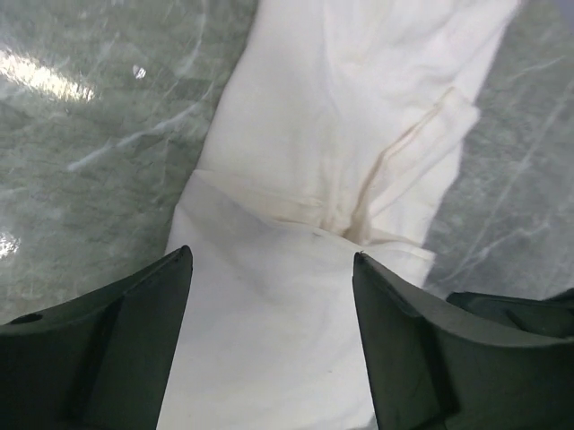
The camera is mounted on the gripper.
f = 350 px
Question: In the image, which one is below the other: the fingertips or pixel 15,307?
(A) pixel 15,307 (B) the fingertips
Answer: (A) pixel 15,307

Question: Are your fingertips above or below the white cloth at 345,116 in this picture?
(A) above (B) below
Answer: (B) below

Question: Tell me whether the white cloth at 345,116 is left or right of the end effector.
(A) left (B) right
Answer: (B) right

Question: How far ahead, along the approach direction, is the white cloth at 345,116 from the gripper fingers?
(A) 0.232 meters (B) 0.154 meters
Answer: (B) 0.154 meters

